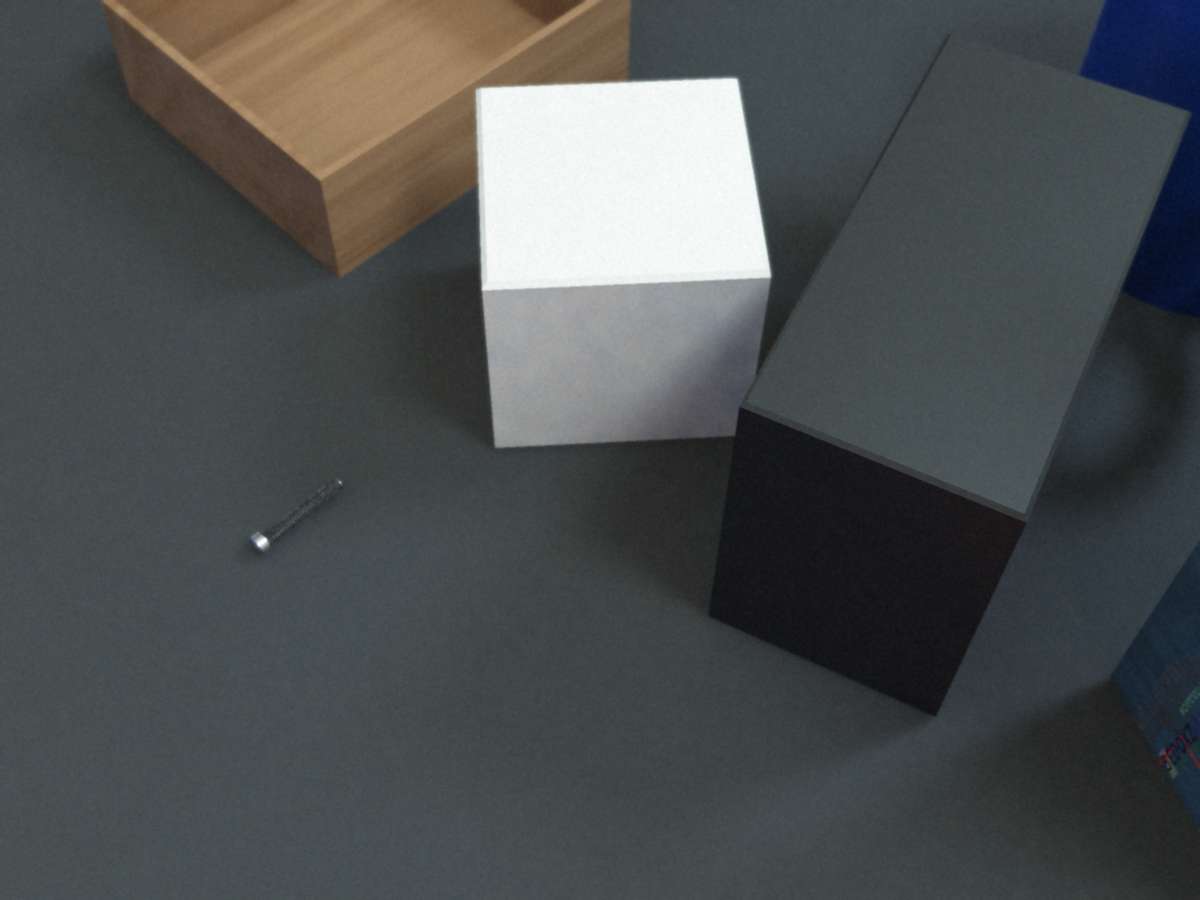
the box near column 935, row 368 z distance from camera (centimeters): 24
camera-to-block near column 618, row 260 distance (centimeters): 28
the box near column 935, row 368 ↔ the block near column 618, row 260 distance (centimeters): 7
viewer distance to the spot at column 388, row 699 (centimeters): 29
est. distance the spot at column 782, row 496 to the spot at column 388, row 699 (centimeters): 9
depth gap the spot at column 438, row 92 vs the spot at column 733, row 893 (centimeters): 11
